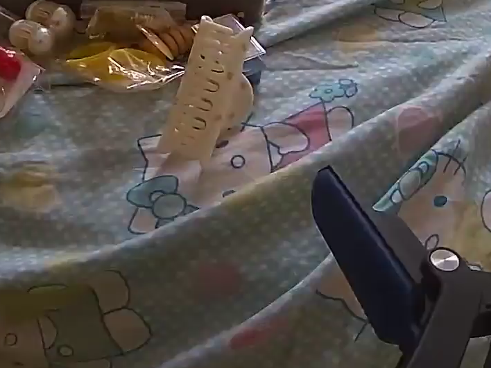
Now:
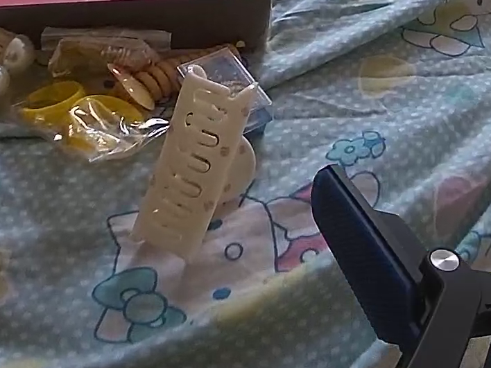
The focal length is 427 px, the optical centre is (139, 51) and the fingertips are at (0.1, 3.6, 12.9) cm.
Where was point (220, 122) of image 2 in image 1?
[224, 55]
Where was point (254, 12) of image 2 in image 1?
out of view
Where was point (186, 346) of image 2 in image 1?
[203, 226]
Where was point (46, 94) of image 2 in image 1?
[84, 51]
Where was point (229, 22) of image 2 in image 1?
out of view
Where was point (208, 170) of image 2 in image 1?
[217, 92]
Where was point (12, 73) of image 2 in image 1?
[56, 35]
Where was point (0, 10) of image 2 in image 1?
out of view
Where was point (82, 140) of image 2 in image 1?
[119, 75]
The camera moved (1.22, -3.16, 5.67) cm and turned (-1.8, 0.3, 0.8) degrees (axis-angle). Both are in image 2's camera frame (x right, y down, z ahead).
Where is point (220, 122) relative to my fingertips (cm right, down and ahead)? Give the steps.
Same point in image 1: (224, 55)
Lens distortion: small
Without the rotation = (224, 55) rotated by (1.8, -0.3, -0.8) degrees = (222, 40)
Shift in y = 40 - 122 = -82 px
Pixels from centre = 40 - 51 = -11 px
Depth = (focal length * move down - pixels from centre * move ahead) / shift = (427 * (-3.16) - (-11) * 5.67) / (-82) = (-1349.32 - (-62.37)) / (-82) = -1286.95 / (-82) = 15.7 cm
Right of the camera = (x - centre x) * depth / focal length = (220 - 139) * 15.7 / 427 = 3.0 cm
Down from the camera = (y - centre y) * depth / focal length = (122 - 51) * 15.7 / 427 = 2.6 cm
Offset = (right, down, depth) - fingertips = (3.0, 2.6, 15.7) - (0.1, 3.6, 12.9) = (2.9, -1.0, 2.8) cm
Between the fingers? no
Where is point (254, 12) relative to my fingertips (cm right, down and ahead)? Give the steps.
Same point in image 1: out of view, so can't triangulate
Depth by eye: about 22.2 cm
Right of the camera = (x - centre x) * depth / focal length = (254 - 139) * 22.2 / 427 = 6.0 cm
Down from the camera = (y - centre y) * depth / focal length = (12 - 51) * 22.2 / 427 = -2.0 cm
Offset = (right, down, depth) - fingertips = (6.0, -2.0, 22.2) - (0.1, 3.6, 12.9) = (5.9, -5.6, 9.3) cm
Between the fingers? no
